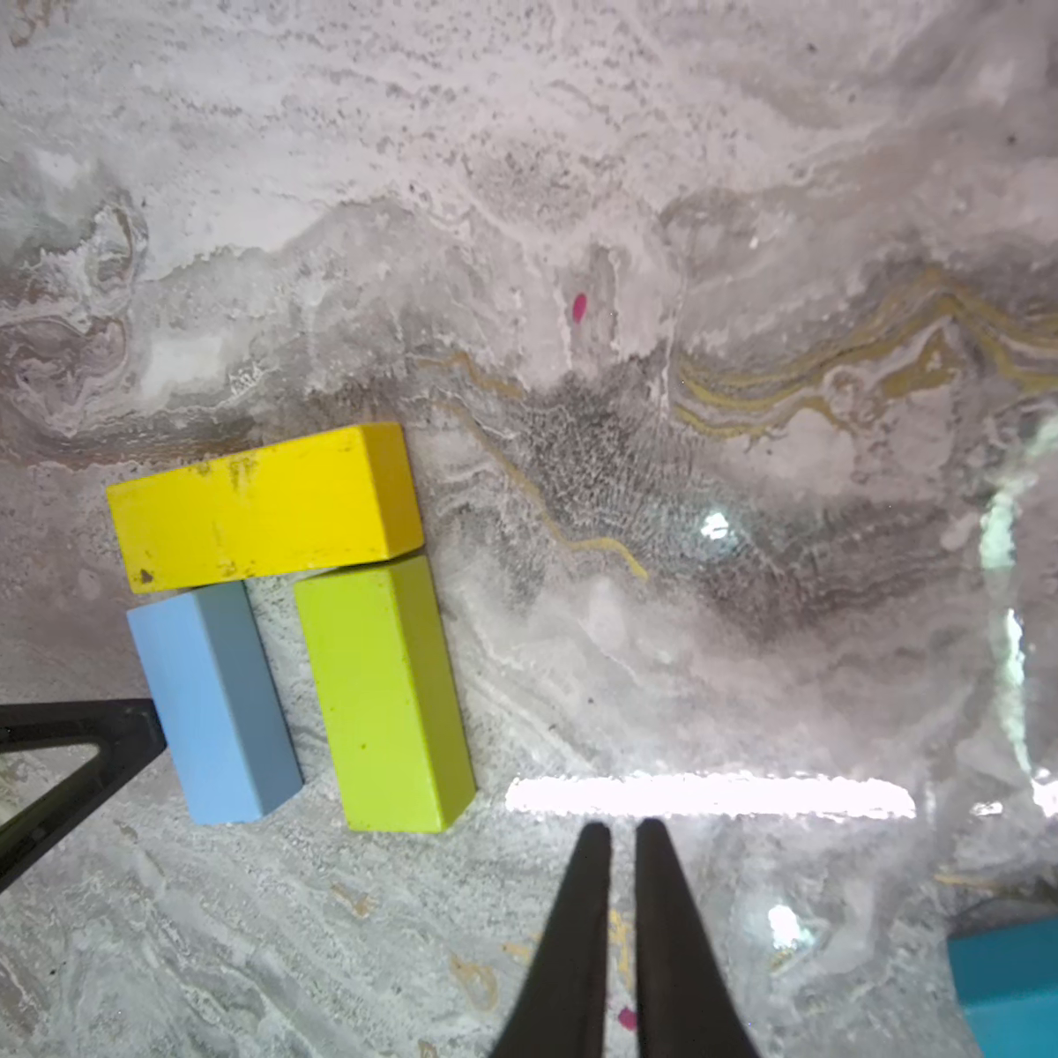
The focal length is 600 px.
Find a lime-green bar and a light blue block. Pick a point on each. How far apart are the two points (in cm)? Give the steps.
Lime-green bar: at (371, 607), depth ≈ 13.5 cm
Light blue block: at (195, 633), depth ≈ 15.6 cm
Gap across the image ≈ 5.6 cm
Depth gap = 15.6 − 13.5 = 2.1 cm
Total distance = √(gap across the image² + depth gap²) = √(5.6² + 2.1²) = 6.0 cm
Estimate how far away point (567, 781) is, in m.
0.14
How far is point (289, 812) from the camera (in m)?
0.18
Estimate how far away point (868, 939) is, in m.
0.13
